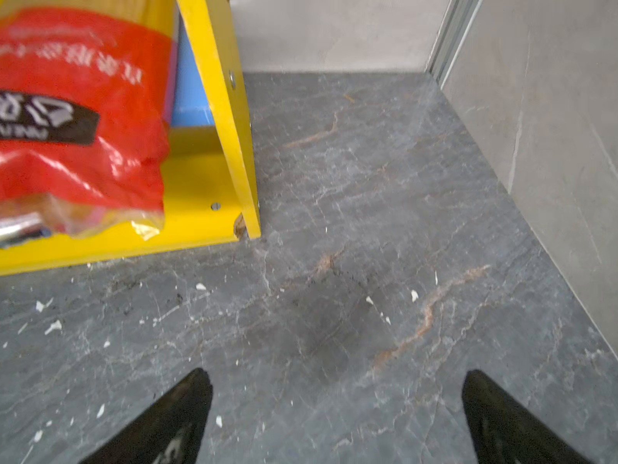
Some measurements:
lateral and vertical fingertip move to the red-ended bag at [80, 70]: 10.8 centimetres left, 9.6 centimetres up
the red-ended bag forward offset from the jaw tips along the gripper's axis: 6.7 centimetres
